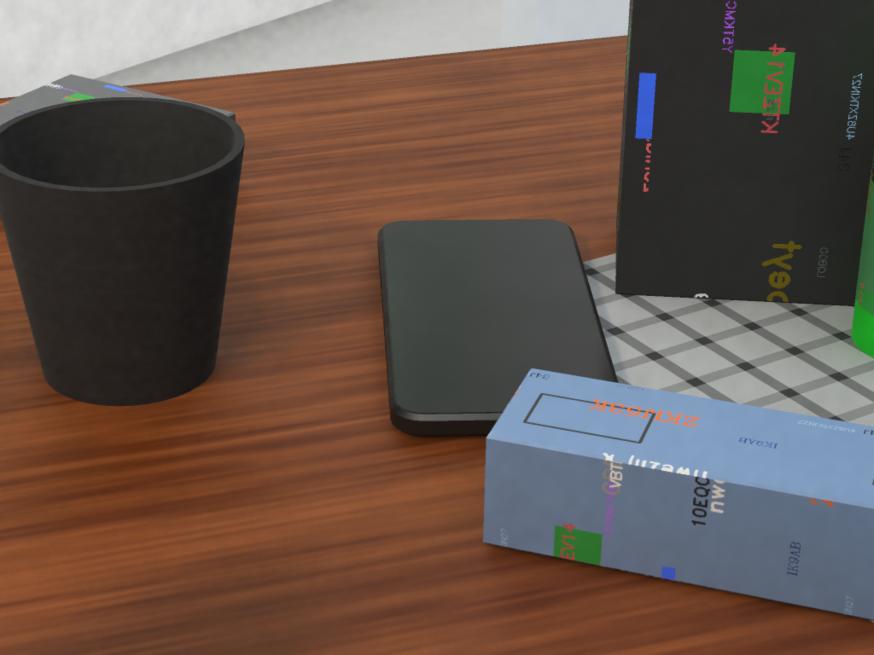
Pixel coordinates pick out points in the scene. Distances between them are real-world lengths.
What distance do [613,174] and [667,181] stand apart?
0.128 metres

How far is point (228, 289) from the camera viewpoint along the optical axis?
0.699m

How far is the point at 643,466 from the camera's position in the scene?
1.709ft

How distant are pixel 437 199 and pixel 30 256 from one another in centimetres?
22.0

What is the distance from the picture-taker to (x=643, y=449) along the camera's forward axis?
1.730 ft

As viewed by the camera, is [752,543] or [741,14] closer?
[752,543]

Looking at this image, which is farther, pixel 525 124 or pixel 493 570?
pixel 525 124

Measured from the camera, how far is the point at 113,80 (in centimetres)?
368.5

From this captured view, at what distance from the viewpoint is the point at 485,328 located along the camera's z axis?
65.3 centimetres

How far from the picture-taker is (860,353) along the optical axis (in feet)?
2.160

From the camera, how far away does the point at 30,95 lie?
79.4 centimetres

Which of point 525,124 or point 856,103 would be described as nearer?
point 856,103

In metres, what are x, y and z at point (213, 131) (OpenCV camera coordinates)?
(-0.073, -0.064, 0.634)

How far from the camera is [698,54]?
65.3 cm

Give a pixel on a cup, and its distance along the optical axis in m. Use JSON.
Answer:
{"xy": [122, 248], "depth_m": 0.586}

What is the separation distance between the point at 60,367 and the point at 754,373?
228mm

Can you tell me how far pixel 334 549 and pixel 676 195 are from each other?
0.669 feet

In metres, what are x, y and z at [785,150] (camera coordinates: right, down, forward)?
(0.120, -0.061, 0.666)
